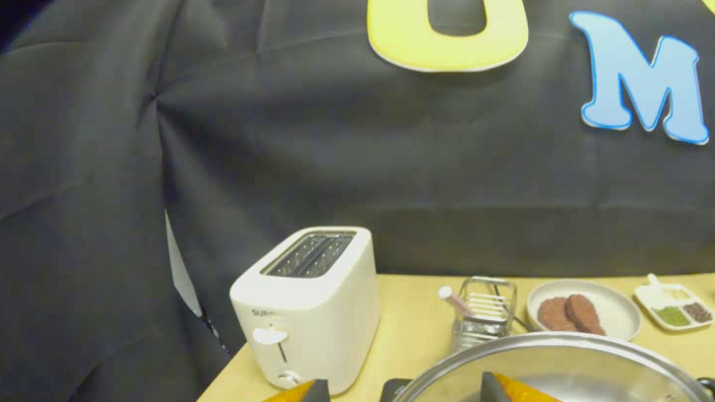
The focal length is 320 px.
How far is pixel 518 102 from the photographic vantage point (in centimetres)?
50.2

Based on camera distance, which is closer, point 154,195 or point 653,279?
point 653,279

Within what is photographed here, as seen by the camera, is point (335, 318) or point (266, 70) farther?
point (266, 70)

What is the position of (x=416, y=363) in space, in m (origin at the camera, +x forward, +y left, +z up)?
(0.359, -0.073, -0.241)

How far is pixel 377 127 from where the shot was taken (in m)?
0.575

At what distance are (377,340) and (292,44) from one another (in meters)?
0.648

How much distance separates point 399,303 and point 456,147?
13.21 inches

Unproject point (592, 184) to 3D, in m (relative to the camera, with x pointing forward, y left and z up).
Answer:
(0.484, -0.444, 0.054)

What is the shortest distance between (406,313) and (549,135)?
0.450 meters

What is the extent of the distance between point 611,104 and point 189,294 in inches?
44.20

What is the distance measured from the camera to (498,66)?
496 mm

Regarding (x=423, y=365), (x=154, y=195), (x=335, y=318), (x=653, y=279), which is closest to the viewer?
(x=335, y=318)

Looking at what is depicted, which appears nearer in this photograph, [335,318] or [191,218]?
[335,318]

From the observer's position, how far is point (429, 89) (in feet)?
1.763

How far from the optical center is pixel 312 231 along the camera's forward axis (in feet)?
1.568

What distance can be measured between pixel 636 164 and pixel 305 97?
0.681 metres

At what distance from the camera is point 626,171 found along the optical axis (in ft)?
1.491

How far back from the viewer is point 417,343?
0.400 metres

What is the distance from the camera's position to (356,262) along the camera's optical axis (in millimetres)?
356

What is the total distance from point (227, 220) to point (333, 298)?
503mm

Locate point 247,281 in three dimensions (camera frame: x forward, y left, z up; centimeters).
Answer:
(31.8, 12.2, -9.4)

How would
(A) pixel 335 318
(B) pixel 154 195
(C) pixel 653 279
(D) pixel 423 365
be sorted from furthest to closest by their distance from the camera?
1. (B) pixel 154 195
2. (C) pixel 653 279
3. (D) pixel 423 365
4. (A) pixel 335 318

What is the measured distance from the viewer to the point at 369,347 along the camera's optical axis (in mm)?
388
